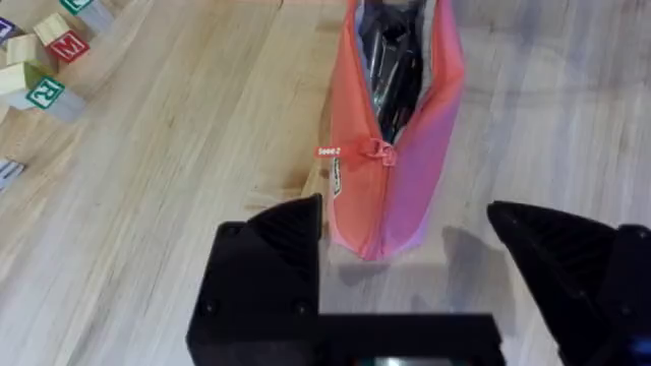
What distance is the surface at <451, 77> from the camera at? 0.272m
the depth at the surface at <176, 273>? 0.322m
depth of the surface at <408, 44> 0.324m
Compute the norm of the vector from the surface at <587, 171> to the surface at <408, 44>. 0.189m
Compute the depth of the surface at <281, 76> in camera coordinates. 0.368m
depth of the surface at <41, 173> 0.360m
